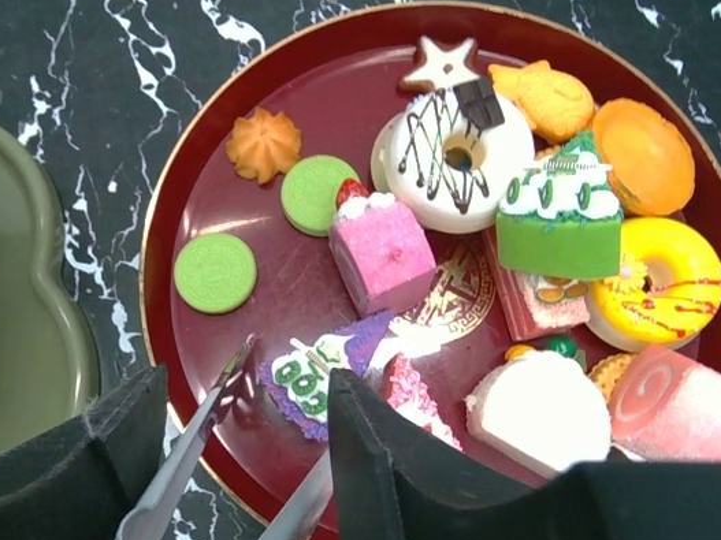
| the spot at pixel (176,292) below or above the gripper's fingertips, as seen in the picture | above |
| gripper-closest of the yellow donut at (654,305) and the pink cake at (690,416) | pink cake |
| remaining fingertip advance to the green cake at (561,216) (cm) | 10 |
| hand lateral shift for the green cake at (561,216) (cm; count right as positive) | +12 |
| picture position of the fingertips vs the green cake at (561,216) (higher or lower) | lower |
